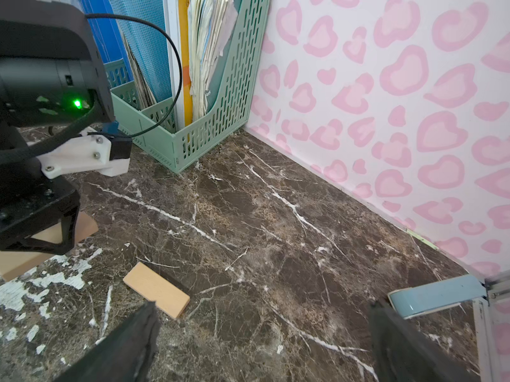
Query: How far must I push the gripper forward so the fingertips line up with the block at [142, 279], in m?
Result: Roughly 0.15 m.
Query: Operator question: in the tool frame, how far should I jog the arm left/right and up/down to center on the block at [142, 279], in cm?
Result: The gripper should go 17 cm to the left and 15 cm down.
